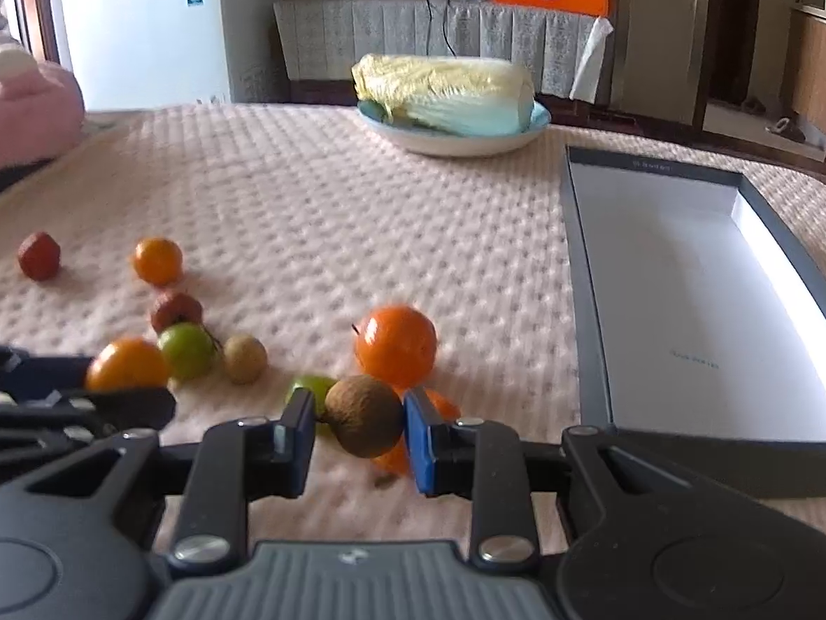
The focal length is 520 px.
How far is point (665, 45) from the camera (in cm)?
169.7
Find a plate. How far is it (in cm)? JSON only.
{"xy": [419, 141], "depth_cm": 46.8}
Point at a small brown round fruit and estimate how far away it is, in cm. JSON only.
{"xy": [365, 416], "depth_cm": 13.3}
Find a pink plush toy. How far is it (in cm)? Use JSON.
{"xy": [11, 112], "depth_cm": 45.2}
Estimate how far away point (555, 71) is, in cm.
159.1
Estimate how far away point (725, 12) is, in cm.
233.1
